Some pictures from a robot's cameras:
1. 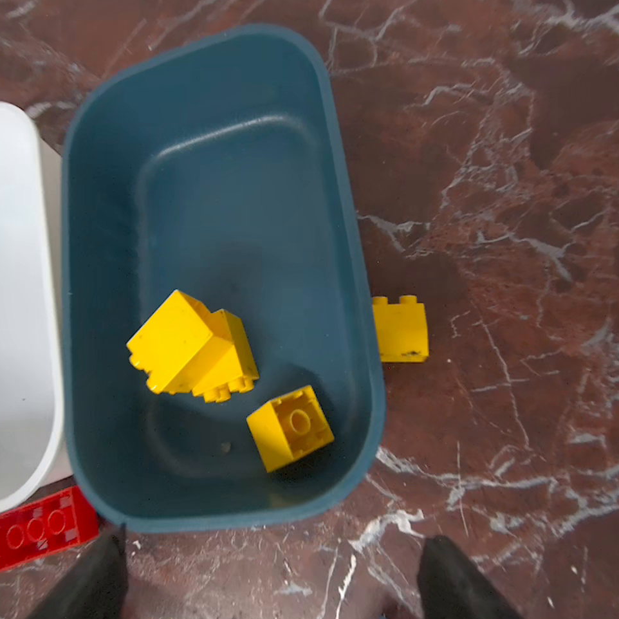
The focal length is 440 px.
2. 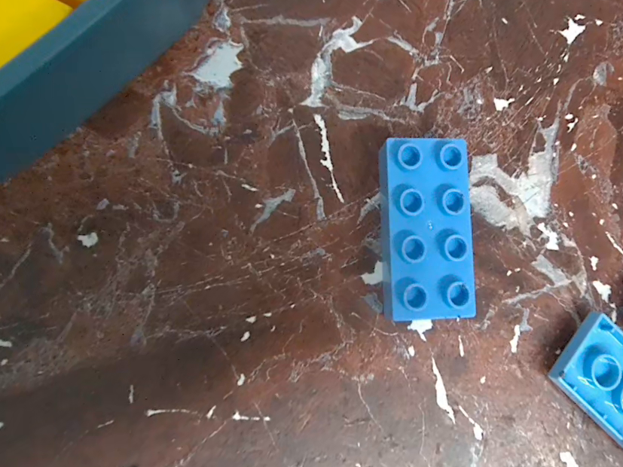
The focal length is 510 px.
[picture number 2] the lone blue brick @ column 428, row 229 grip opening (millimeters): 34
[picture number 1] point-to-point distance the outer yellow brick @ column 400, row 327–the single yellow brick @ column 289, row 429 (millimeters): 78
